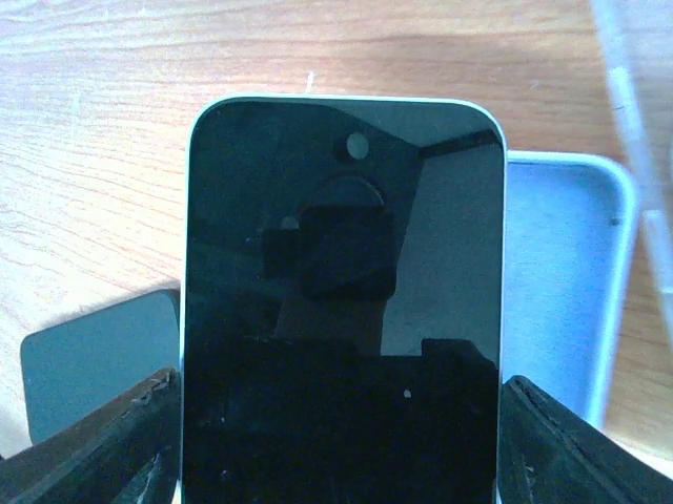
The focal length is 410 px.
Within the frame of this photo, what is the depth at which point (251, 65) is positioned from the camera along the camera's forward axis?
187 millimetres

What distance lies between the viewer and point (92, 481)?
0.206ft

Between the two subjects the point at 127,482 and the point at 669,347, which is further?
the point at 669,347

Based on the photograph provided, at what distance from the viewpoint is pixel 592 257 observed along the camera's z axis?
0.392ft

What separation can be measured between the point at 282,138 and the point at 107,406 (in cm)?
6.2

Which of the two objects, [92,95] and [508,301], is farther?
[92,95]

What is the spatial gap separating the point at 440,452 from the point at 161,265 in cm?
17.3

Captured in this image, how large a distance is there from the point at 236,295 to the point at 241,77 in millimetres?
139

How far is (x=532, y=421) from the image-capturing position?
0.076 m

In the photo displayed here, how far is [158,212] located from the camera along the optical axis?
0.704 feet

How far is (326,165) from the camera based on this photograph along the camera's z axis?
0.283ft

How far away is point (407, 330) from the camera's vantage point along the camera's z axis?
8.5 cm

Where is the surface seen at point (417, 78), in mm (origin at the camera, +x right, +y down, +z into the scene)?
(30, -62, 148)

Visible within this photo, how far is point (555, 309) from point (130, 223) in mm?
209

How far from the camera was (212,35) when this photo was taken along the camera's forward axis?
20.0 centimetres

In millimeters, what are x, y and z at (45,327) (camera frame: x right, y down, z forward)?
(-190, 50, 266)

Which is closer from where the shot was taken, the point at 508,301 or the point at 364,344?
the point at 364,344
